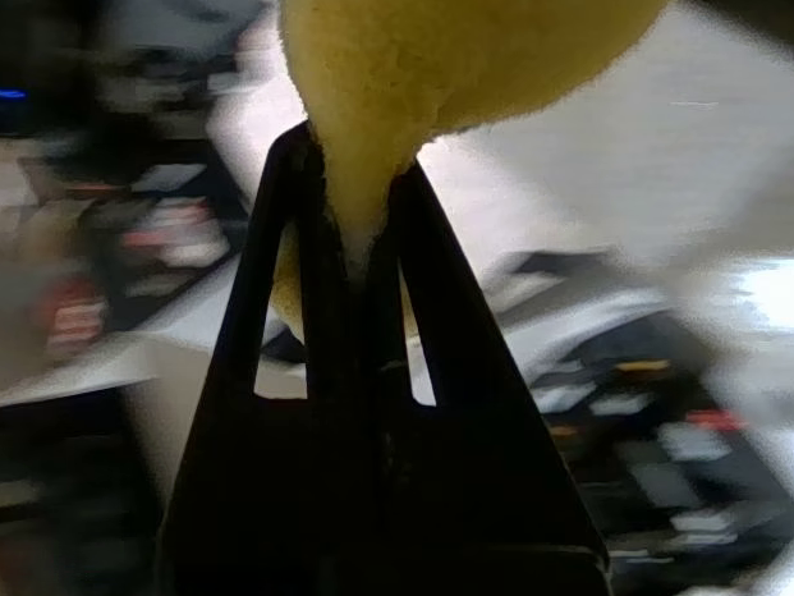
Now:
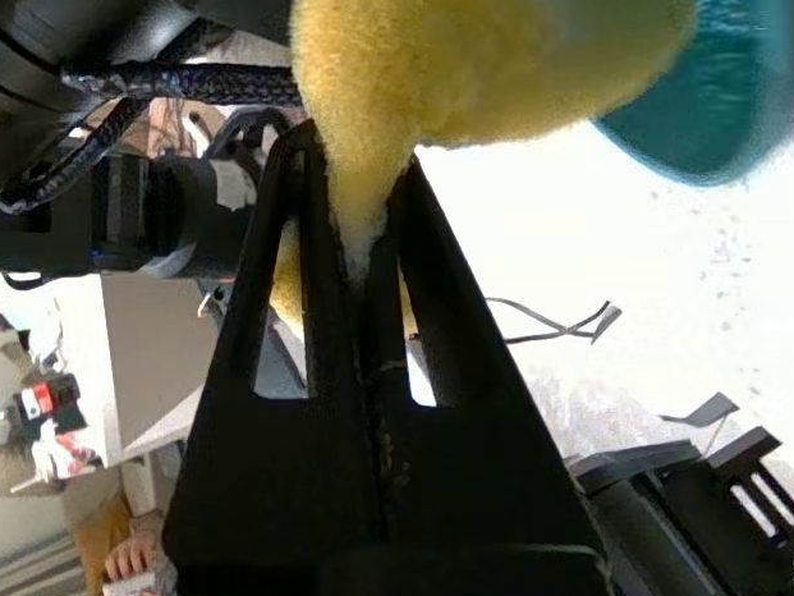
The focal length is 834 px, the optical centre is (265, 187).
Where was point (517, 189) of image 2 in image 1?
hidden
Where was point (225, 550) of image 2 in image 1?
on the gripper
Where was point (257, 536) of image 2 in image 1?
on the gripper
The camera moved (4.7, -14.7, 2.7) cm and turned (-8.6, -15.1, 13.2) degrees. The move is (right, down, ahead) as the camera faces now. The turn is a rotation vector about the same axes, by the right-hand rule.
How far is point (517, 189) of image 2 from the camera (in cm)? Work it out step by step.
Same point in image 1: hidden, so can't triangulate
Estimated depth ≈ 34.2 cm
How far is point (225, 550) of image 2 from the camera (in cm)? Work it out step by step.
Same point in image 1: it moves with the camera, so can't triangulate
Estimated depth ≈ 7.1 cm
